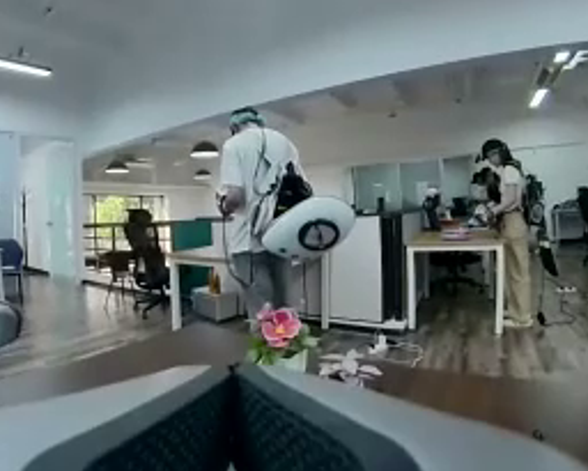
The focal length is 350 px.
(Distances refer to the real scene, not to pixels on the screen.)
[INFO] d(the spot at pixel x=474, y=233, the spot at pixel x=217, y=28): 10.6 feet
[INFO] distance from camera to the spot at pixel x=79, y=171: 14.3 feet
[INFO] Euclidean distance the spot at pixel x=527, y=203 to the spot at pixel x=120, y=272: 13.0 feet
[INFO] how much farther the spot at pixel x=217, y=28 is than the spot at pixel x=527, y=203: 2.5 feet
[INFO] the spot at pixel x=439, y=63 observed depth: 7.8 feet
